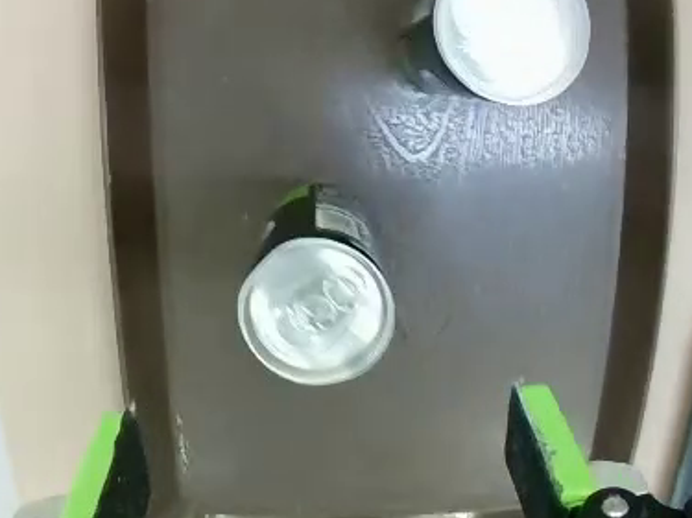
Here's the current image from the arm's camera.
From the camera, how far is the spot at column 242, row 201 in cm?
Answer: The picture puts the spot at column 242, row 201 at a depth of 33.2cm.
From the camera, how far is the spot at column 248, row 67 in cm?
Answer: The picture puts the spot at column 248, row 67 at a depth of 31.4cm.
From the camera, how far is the brown tray seen at column 222, row 94 in cm?
Answer: The picture puts the brown tray seen at column 222, row 94 at a depth of 31.7cm.
